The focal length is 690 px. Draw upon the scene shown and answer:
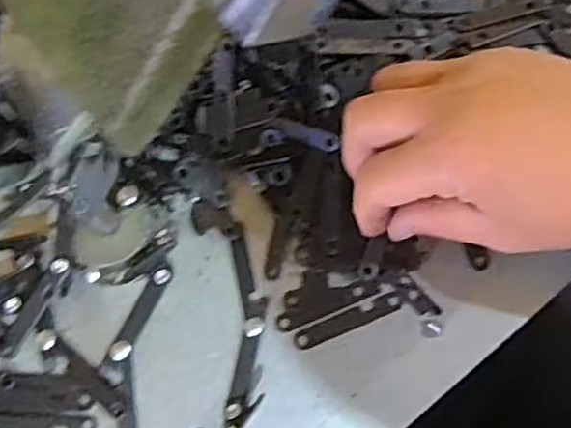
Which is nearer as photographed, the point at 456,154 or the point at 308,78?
the point at 456,154

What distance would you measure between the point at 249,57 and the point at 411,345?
15.3 cm

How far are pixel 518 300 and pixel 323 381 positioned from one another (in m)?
0.098

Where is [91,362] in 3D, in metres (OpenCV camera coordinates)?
(-0.086, 0.066, 0.305)

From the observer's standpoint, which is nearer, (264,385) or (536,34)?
(264,385)

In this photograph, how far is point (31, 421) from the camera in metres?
0.301

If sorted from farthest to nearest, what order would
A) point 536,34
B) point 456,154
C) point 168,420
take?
point 536,34
point 168,420
point 456,154

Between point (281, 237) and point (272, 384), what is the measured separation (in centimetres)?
6.6

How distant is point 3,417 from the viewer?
30.1 cm

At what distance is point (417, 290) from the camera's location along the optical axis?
0.311 m

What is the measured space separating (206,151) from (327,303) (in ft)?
0.295

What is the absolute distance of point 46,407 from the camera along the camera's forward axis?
303 mm

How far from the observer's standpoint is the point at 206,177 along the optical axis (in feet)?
1.052

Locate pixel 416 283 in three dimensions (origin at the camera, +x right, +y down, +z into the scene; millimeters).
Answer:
(60, 32, 311)

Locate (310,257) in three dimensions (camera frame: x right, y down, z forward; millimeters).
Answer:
(11, 20, 314)

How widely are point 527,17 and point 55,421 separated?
0.289 meters

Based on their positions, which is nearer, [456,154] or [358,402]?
[456,154]

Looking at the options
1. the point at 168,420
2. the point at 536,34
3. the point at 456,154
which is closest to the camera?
the point at 456,154

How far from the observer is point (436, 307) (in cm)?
31.0

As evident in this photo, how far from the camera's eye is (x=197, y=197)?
32.1 centimetres

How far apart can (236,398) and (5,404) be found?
101 millimetres

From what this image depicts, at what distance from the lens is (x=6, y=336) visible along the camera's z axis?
0.308 m

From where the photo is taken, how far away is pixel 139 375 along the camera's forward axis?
1.002 feet
